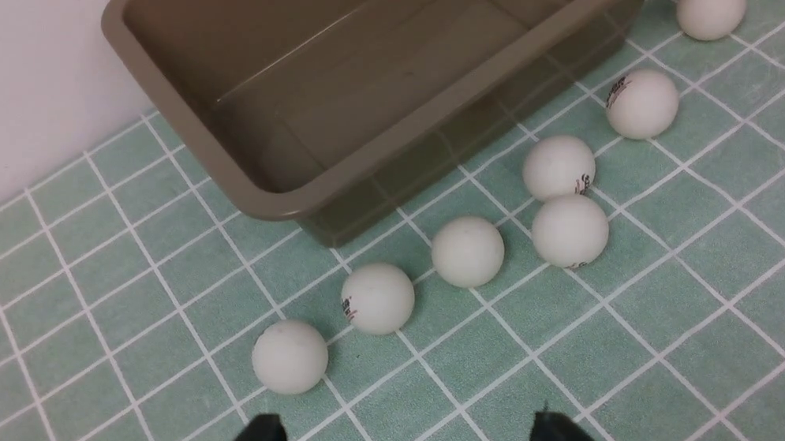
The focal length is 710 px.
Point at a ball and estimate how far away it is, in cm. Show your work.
Pixel: (291, 351)
Opposite edges: (263, 331), (316, 384)
Size in the image = √((316 - 263)² + (384 - 331)²) = 75 px
Real size ≈ 3.9 cm
Depth = focal length · real size / size in the image = 710 · 3.9 / 75 = 36.9 cm
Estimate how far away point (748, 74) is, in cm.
44.2
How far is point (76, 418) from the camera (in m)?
0.406
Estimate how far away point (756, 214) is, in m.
0.393
